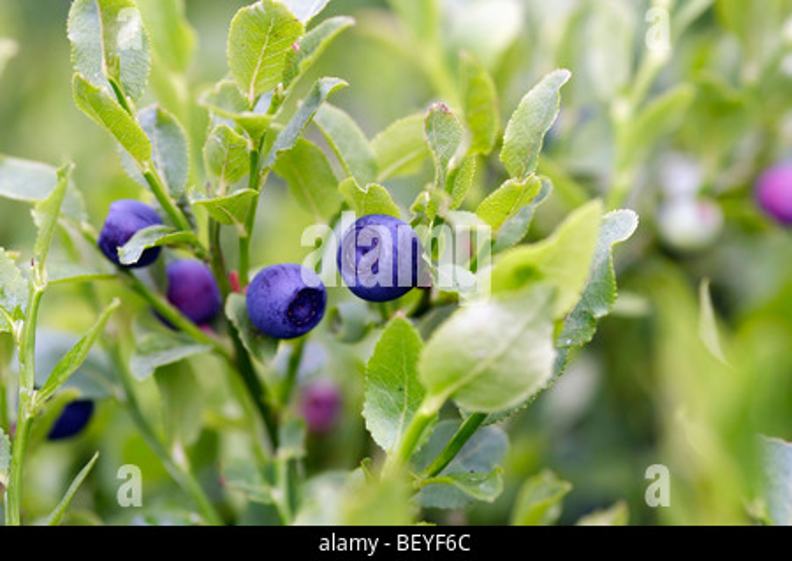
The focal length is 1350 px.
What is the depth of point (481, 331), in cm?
10.6
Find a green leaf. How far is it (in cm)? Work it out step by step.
Location: (599, 280)
Endpoints: (571, 347), (625, 211)
Span in pixels = √((625 − 571)² + (347 − 211)²) = 146 px
Actual span ≈ 1.3 cm
Depth = focal length × actual span / span in pixels = 1350 × 1.3 / 146 = 12.0 cm
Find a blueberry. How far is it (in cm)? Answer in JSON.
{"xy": [381, 259], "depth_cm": 12.1}
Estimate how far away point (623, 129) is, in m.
0.17
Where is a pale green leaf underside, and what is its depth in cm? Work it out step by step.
Location: (393, 384)
Endpoints: (384, 449), (402, 319)
Span in pixels = √((402 − 384)² + (449 − 319)²) = 131 px
Actual span ≈ 1.2 cm
Depth = focal length × actual span / span in pixels = 1350 × 1.2 / 131 = 12.4 cm
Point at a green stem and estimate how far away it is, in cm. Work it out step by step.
Location: (238, 343)
Endpoints: (210, 220), (273, 447)
Span in pixels = √((273 − 210)² + (447 − 220)²) = 236 px
Actual span ≈ 2.5 cm
Depth = focal length × actual span / span in pixels = 1350 × 2.5 / 236 = 14.3 cm
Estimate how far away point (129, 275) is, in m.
0.14
